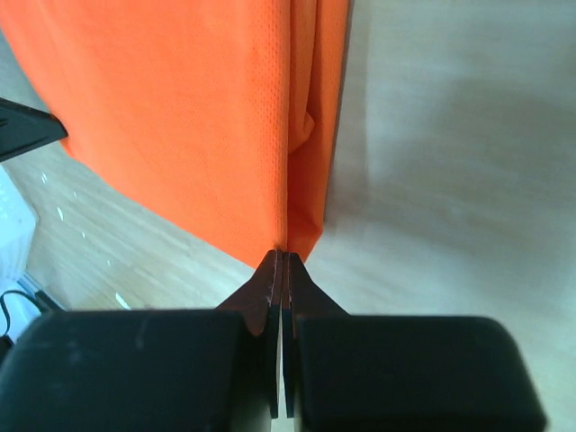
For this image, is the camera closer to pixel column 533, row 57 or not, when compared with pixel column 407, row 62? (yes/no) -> yes
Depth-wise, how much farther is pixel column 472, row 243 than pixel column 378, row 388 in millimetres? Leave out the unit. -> 102
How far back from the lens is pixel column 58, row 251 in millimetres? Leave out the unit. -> 462
